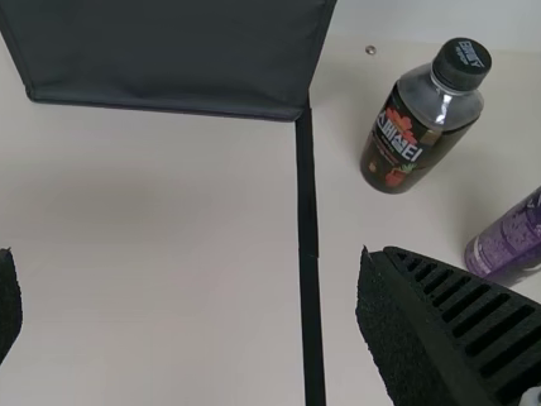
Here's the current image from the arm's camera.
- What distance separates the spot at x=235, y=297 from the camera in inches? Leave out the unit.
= 17.6
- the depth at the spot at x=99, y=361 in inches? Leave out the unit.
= 15.8
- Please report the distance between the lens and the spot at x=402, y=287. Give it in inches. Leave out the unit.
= 3.8
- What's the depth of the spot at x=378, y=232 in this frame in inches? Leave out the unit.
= 19.9
